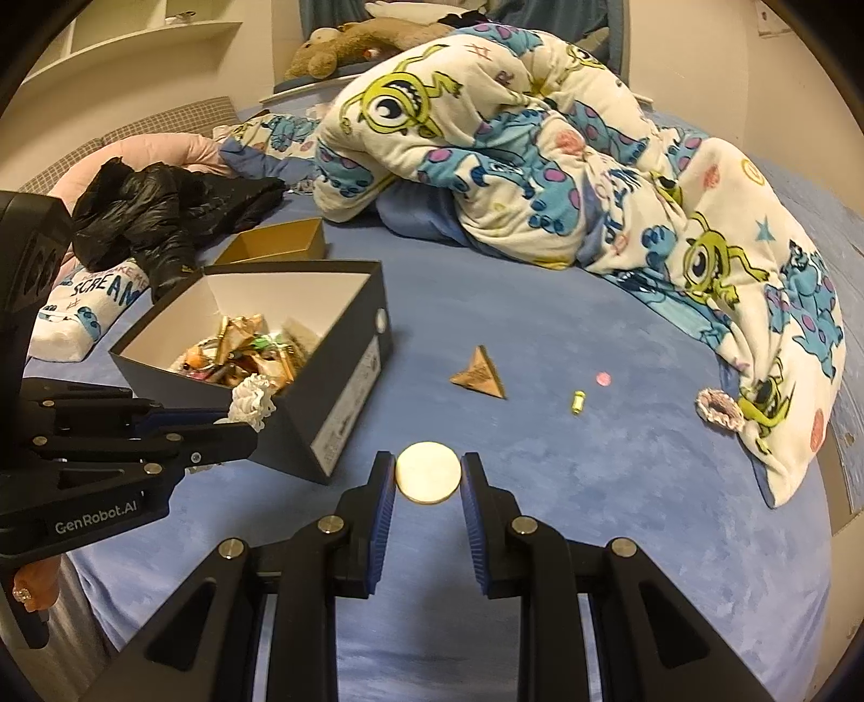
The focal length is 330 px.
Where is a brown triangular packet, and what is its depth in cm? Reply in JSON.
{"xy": [478, 376], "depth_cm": 35.0}
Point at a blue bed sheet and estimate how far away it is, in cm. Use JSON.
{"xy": [621, 486], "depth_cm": 26.3}
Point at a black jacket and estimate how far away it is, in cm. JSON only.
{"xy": [162, 211], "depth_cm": 54.3}
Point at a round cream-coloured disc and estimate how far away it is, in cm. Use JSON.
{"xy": [428, 473], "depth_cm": 11.7}
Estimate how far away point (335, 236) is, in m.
0.727
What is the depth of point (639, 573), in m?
0.055
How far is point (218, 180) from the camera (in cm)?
87.5
